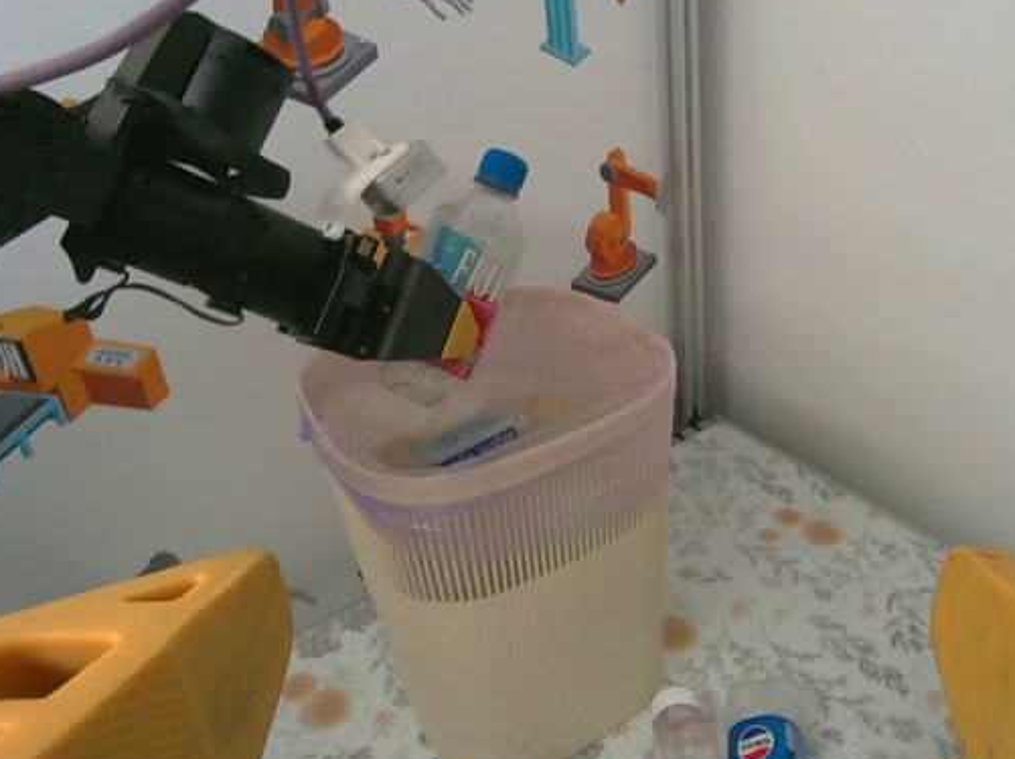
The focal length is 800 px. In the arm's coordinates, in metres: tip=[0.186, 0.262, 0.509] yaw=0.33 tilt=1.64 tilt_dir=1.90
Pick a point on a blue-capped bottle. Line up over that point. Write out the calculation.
Blue-capped bottle: at (475, 241)
Where the gripper would land: below the image
Gap right in the image ≈ -0.083 m
Gap up in the image ≈ 0.378 m
Image right, in the arm's axes = (cos(yaw), sin(yaw)) = (cos(0.33), sin(0.33)) = (0.946, 0.324)
Image up, in the arm's axes = (-sin(yaw), cos(yaw)) = (-0.324, 0.946)
Move = gap right * image right + gap up * image up = -0.083 * (0.946, 0.324) + 0.378 * (-0.324, 0.946) = (-0.201, 0.331) m
New position = tip + move = (0.186, 0.262) + (-0.201, 0.331) = (-0.015, 0.593) m
Distance to move = sqrt((-0.201)^2 + 0.331^2) = 0.387 m
Already lined up (within 0.02 m)? 0.387 >= 0.02, so no
